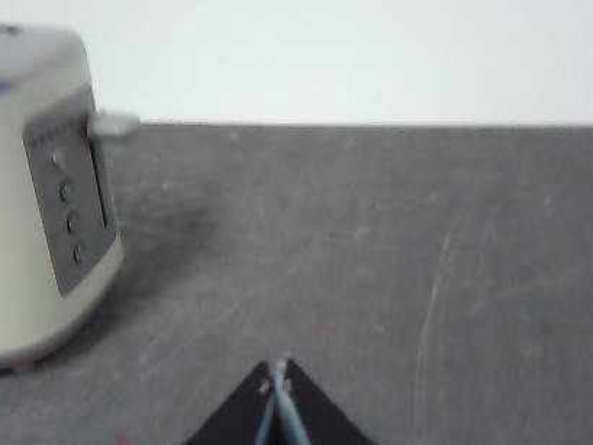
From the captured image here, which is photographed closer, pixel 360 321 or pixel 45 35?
pixel 45 35

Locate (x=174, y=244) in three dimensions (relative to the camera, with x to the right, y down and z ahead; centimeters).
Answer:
(-10.1, 1.8, 53.6)

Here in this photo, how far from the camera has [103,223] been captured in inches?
16.83

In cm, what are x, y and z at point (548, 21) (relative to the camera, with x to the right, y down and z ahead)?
(26.5, -21.2, 71.1)

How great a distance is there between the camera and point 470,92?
75.3cm

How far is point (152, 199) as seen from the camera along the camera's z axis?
613 millimetres

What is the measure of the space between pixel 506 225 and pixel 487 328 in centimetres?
15.1

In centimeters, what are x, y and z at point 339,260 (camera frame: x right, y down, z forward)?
(3.4, 2.9, 50.5)

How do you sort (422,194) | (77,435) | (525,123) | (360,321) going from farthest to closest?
1. (525,123)
2. (422,194)
3. (360,321)
4. (77,435)

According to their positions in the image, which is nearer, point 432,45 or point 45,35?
point 45,35

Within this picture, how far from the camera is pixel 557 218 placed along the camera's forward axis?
55.6 cm

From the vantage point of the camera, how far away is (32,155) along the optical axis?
1.138 ft

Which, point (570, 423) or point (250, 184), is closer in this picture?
point (570, 423)

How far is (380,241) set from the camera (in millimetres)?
532

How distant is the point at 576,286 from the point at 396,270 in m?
0.124

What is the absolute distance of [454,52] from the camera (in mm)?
737

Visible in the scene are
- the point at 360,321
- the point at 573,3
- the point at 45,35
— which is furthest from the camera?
the point at 573,3

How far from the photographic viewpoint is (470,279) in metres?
0.476

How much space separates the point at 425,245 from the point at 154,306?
8.56 inches

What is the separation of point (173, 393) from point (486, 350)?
0.628 feet

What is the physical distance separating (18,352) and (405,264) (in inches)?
10.93

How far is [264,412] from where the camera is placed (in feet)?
0.339

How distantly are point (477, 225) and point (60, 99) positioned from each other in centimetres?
34.5
